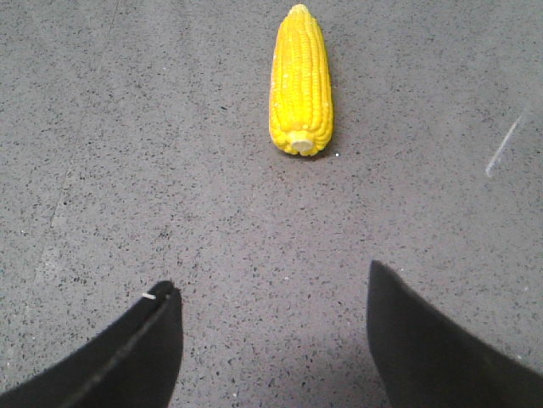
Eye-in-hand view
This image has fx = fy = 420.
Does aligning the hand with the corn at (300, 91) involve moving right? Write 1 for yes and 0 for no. 1
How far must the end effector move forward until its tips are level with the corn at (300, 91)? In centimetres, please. Around 23.7 cm
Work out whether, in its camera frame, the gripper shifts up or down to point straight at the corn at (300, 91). Up
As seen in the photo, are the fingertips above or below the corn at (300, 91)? Below
